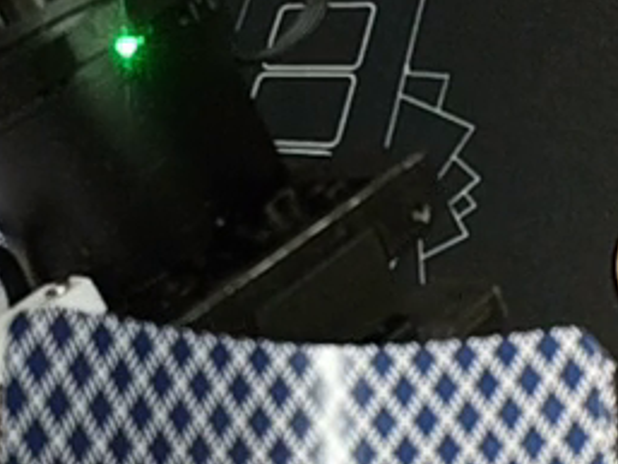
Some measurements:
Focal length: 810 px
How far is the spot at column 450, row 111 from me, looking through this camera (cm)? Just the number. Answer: 29.8
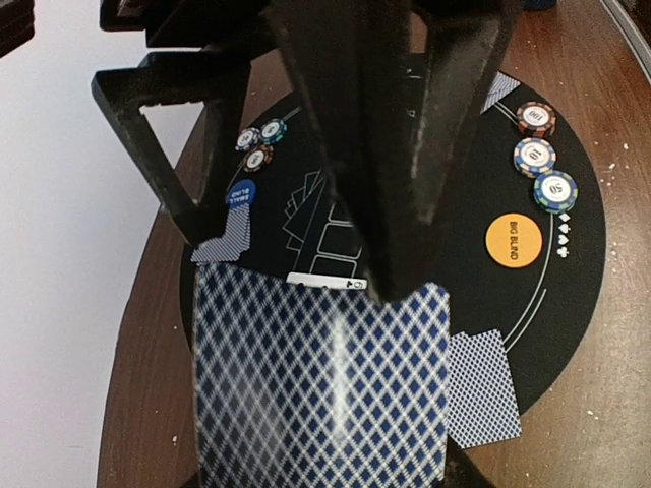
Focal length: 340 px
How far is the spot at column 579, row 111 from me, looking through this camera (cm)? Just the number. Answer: 27.4
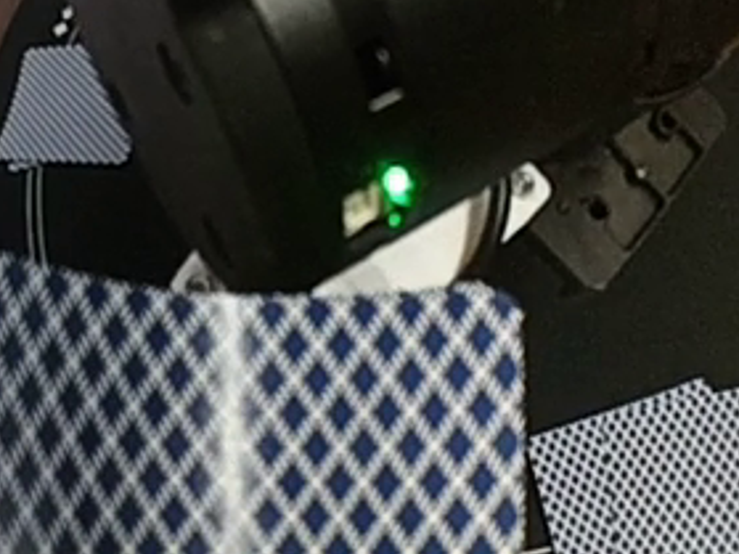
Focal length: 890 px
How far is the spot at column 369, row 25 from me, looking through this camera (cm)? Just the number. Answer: 7.8
